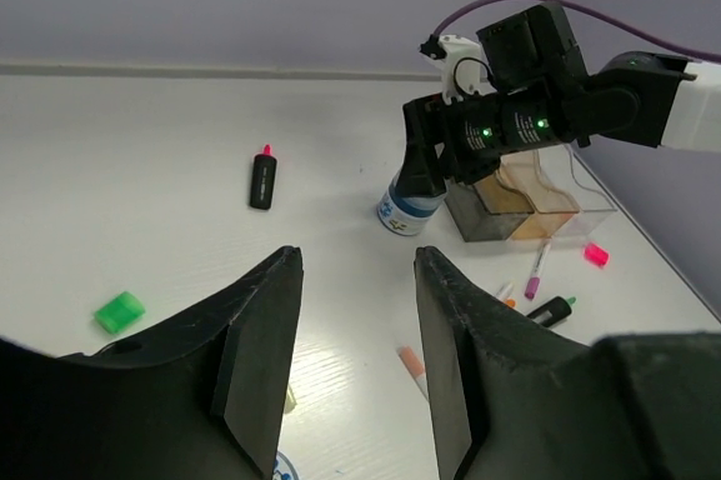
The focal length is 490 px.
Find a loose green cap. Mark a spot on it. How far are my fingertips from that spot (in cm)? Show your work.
Where the fingertips would meet: pixel (356, 254), depth: about 14.9 cm
Loose green cap: pixel (119, 313), depth: about 40.3 cm
Forward = object depth - fingertip depth = 40.3 - 14.9 = 25.4 cm
Right of the fingertips: about -20.7 cm
Down from the fingertips: about 7.7 cm
Straight-line distance = sqrt(forward^2 + right^2 + down^2) = sqrt(25.4^2 + (-20.7)^2 + 7.7^2) = 33.7 cm
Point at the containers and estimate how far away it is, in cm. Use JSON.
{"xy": [522, 208], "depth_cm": 62.9}
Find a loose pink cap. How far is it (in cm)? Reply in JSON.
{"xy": [595, 255], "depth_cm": 71.4}
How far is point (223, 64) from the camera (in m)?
0.71
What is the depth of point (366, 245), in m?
0.57
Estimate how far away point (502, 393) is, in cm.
4.9
